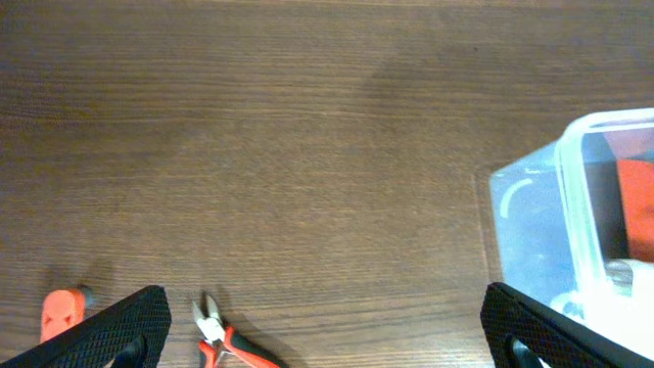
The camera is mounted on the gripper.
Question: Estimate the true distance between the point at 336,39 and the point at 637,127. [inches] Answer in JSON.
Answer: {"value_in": 8.2}

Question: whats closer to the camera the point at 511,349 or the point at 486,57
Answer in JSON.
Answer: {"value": "point at 511,349"}

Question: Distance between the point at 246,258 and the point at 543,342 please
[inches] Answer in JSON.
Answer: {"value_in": 8.0}

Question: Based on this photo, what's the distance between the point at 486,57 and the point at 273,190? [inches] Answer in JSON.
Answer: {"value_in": 8.4}

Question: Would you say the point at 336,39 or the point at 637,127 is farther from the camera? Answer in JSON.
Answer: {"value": "point at 336,39"}

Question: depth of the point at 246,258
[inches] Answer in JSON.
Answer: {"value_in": 9.6}

